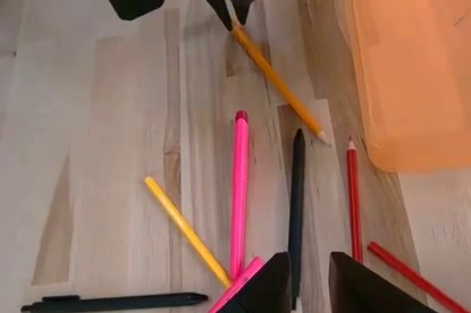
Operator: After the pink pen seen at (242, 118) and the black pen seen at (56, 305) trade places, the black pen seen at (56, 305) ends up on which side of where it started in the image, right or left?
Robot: Right
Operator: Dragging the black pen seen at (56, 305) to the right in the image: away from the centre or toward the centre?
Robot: Toward the centre
